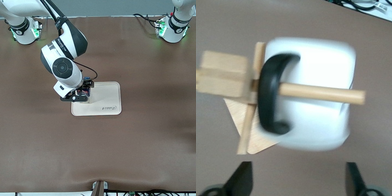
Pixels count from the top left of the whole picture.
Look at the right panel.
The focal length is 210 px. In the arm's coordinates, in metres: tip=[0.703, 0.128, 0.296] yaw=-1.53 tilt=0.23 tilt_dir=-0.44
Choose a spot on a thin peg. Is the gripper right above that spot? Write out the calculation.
Thin peg: pixel (324, 94)
Where the gripper would land: (292, 142)
Error right in the picture ≈ 0.016 m
Error up in the picture ≈ 0.060 m
Picture right, in the arm's axes = (cos(yaw), sin(yaw)) = (cos(-1.53), sin(-1.53)) = (0.041, -0.999)
Picture up, in the arm's axes = (-sin(yaw), cos(yaw)) = (0.999, 0.041)
Move = error right × picture right + error up × picture up = 0.016 × (0.041, -0.999) + 0.060 × (0.999, 0.041) = (0.061, -0.014) m
Goal = tip + move = (0.703, 0.128) + (0.061, -0.014) = (0.764, 0.114) m
Distance to move = √(0.061² + (-0.014)²) = 0.063 m
Lined up (within 0.02 m)? 0.063 ≥ 0.02, so no
